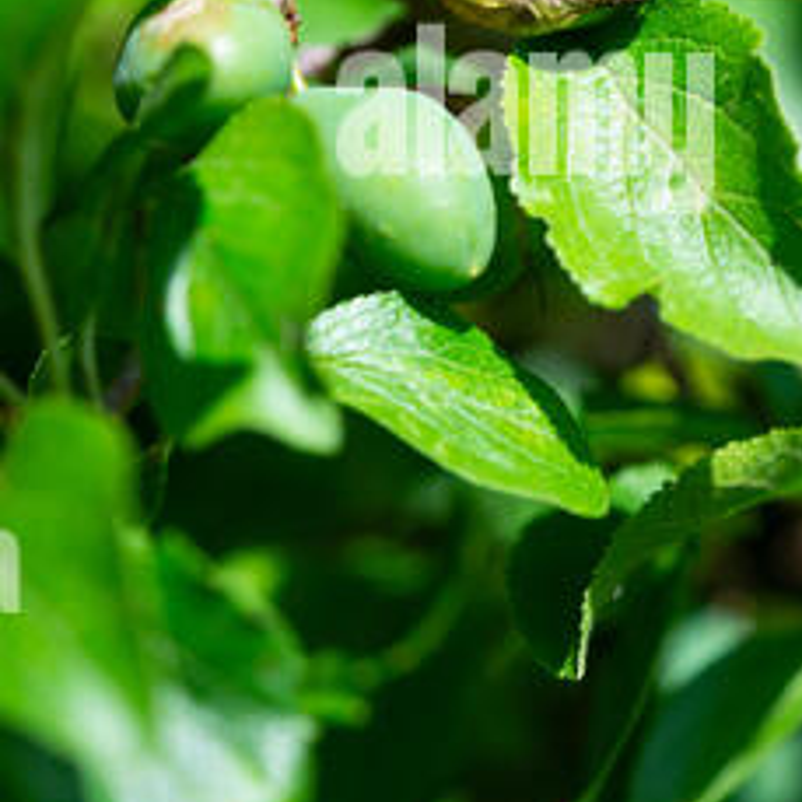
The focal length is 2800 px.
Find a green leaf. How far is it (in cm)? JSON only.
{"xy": [695, 190], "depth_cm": 30.4}
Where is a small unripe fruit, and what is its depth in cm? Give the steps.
Position in the image: (408, 187)
Edge pixels: (344, 89), (467, 285)
Apparent size = sqrt((467 - 344)^2 + (285 - 89)^2) = 231 px
True size ≈ 2.4 cm
Depth = focal length * true size / apparent size = 2800 * 2.4 / 231 = 29.1 cm
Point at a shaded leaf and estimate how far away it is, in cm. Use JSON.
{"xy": [695, 520], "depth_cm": 31.0}
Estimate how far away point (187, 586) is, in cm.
26.1
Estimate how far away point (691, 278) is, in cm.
29.7
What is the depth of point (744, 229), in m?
0.300
